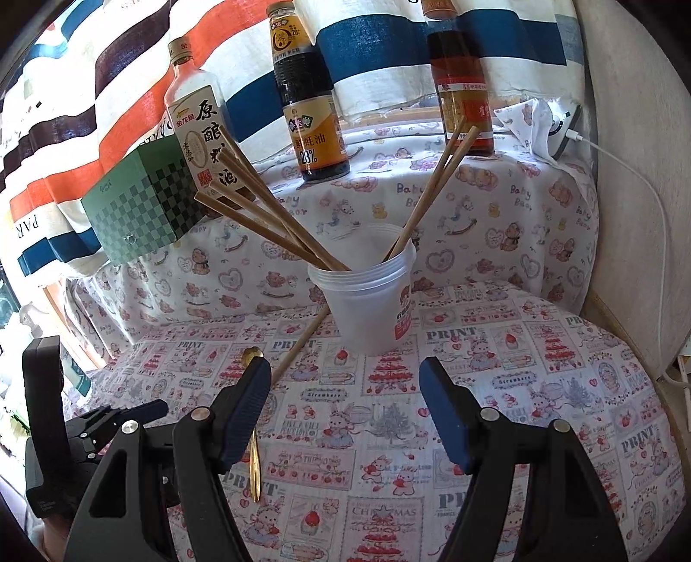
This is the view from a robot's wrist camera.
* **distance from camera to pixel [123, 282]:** 34.0 cm
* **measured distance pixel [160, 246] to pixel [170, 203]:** 6.1 cm
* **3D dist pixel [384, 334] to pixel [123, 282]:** 43.7 cm
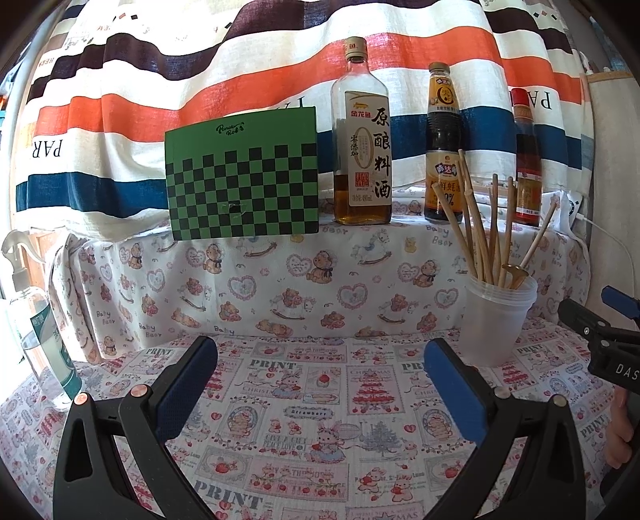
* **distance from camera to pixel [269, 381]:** 23.9 cm
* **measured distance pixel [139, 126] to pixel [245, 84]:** 17.7 cm
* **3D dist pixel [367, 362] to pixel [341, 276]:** 10.6 cm
